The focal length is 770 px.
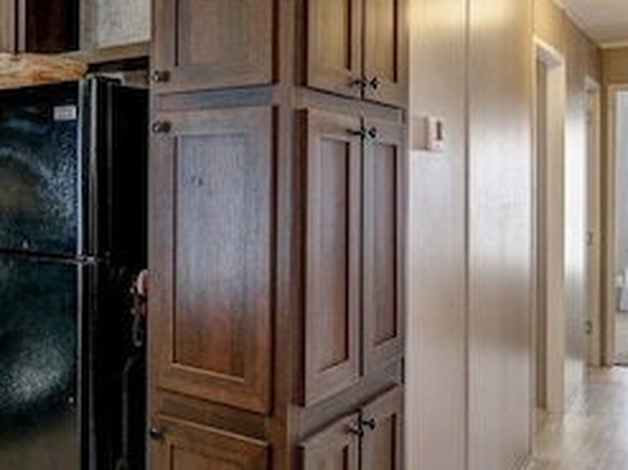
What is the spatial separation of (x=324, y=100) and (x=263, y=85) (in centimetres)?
21

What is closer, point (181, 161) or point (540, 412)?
point (181, 161)

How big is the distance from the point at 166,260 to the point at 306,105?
1.72 ft

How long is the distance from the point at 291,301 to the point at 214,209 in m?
0.28

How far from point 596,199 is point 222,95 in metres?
4.84

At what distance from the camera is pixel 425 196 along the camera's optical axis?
2.64m

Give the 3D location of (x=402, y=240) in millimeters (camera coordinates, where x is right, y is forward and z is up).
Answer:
(246, 2404, -10)

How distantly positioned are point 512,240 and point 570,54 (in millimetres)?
1841

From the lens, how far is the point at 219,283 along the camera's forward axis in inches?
73.2

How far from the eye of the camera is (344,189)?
2.03 m

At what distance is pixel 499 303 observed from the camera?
3558 millimetres

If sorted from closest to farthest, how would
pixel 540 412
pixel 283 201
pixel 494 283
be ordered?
pixel 283 201
pixel 494 283
pixel 540 412

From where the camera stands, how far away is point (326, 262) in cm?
195

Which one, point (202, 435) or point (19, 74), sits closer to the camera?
point (202, 435)

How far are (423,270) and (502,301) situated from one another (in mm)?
1066

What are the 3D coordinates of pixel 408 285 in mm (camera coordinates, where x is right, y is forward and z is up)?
(269, 2504, -151)

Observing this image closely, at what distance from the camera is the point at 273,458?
1836 millimetres

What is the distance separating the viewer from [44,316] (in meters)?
2.15

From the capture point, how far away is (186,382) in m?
1.93

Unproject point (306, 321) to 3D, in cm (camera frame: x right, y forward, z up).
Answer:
(-3, 185, -20)

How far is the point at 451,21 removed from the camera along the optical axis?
285 centimetres

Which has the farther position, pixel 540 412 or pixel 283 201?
pixel 540 412

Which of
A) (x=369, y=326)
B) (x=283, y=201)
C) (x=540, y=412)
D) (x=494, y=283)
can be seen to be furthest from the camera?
(x=540, y=412)
